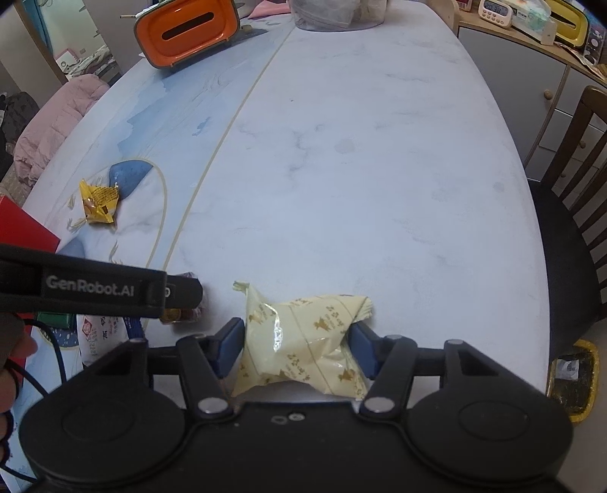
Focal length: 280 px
camera to the surface at (238, 107) distance pls
Reply in plain English.
Answer:
Somewhere near 298 mm.
What's the depth to the surface at (410, 135)? Reply in plain English.
Answer:
Looks like 231 mm.
Quick one: the surface at (513, 369) nearer the lens than the surface at (228, 268)? (Y/N)
Answer:
Y
What's the depth of the surface at (404, 39) in this frame? Reply in plain English.
Answer:
That's 334 mm.
depth from camera for the surface at (199, 176)
Reply in plain English.
Answer:
It's 254 mm away.
How far is the surface at (199, 176) from the surface at (513, 369)? Reply in plain English.
Answer:
Around 305 mm.
